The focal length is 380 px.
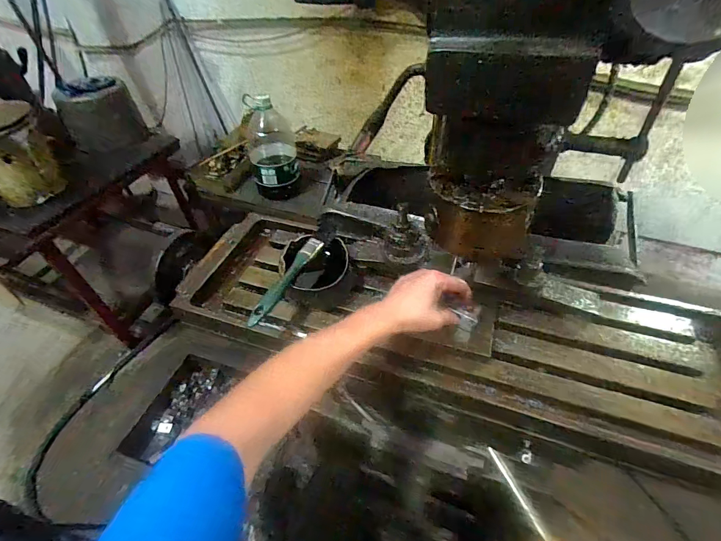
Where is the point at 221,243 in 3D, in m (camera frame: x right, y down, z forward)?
(-0.253, -0.048, 0.685)

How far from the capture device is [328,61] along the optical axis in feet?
5.262

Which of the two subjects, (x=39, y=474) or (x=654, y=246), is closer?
(x=39, y=474)

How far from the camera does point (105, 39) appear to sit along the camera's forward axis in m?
1.701

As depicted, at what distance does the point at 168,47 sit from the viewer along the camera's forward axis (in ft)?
5.869

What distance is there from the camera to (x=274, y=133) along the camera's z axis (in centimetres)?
136.4

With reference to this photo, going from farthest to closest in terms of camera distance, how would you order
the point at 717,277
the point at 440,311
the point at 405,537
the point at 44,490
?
the point at 717,277 > the point at 44,490 > the point at 405,537 > the point at 440,311

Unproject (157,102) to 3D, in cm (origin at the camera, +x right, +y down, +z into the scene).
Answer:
(-105.0, -86.8, 194.6)

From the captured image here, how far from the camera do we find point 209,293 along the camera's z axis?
2.065 ft

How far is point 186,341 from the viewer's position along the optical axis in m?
1.816

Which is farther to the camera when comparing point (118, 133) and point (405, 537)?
point (118, 133)

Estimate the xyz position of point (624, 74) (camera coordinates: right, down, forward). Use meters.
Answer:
(0.862, -0.641, 1.229)

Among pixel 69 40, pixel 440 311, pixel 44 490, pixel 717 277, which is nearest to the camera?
pixel 440 311

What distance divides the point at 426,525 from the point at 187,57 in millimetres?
2123

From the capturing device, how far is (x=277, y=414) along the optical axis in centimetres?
33.4

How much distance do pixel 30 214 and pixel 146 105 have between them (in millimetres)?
950

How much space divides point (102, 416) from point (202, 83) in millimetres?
1612

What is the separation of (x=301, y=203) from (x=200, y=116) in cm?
100.4

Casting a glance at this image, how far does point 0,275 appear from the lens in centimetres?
160.8

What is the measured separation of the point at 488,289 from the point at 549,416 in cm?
17.5

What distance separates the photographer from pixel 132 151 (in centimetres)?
149.5

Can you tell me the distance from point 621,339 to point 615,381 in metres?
0.065

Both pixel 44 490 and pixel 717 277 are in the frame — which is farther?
pixel 717 277
